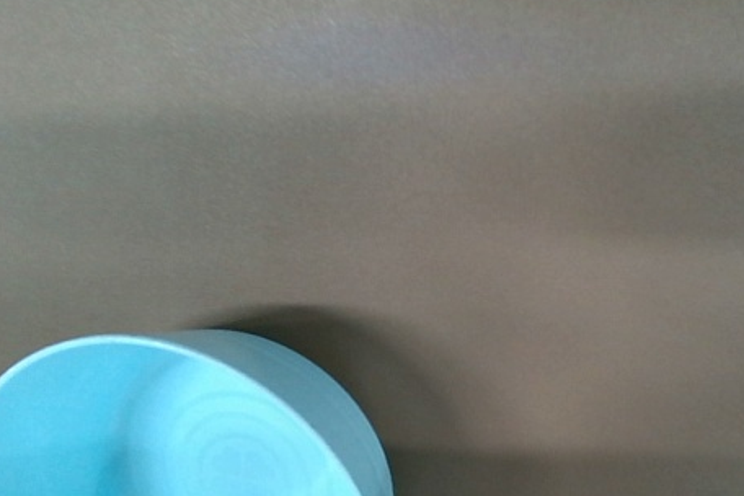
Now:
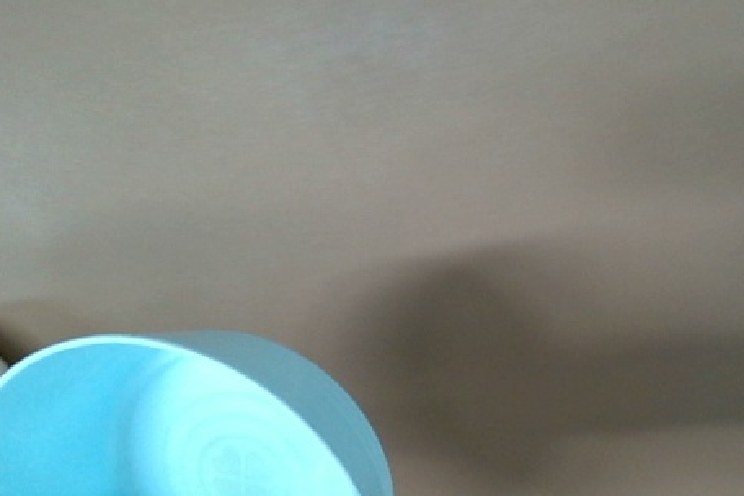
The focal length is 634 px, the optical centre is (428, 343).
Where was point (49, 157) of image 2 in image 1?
out of view
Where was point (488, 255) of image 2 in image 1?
out of view
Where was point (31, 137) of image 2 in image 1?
out of view
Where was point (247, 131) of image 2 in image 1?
out of view
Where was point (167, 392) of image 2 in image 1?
moved
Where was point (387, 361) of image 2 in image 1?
out of view
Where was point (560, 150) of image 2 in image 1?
out of view
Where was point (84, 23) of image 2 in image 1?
out of view
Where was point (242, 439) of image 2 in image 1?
moved
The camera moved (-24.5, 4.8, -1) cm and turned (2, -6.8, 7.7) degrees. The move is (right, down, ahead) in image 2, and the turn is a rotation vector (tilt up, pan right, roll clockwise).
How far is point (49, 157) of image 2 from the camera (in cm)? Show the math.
Same point in image 1: out of view, so can't triangulate
Estimated depth: about 29.6 cm
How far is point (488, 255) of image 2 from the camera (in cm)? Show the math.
Same point in image 1: out of view, so can't triangulate
Estimated depth: about 25.7 cm
